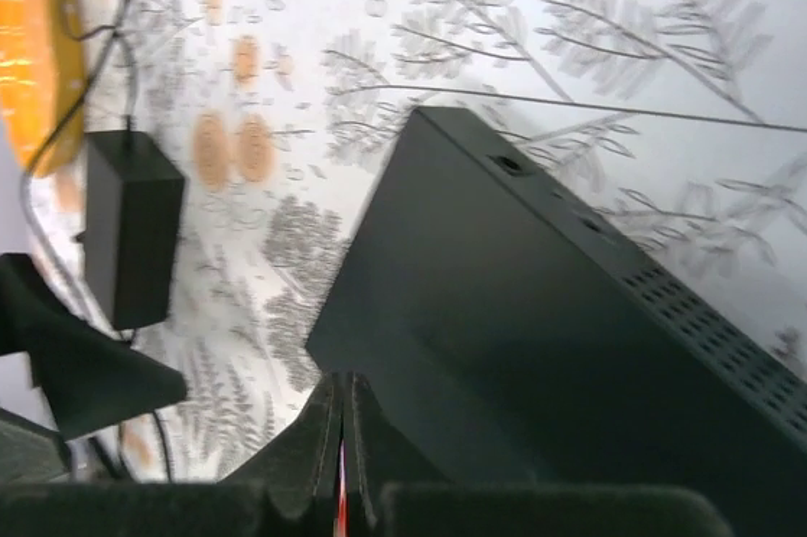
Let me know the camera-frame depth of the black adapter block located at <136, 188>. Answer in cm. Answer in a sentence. The range from the camera to the black adapter block located at <136, 188> is 29.4 cm.
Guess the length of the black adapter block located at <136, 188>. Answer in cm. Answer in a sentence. The object referred to as the black adapter block located at <136, 188> is roughly 11.7 cm long.
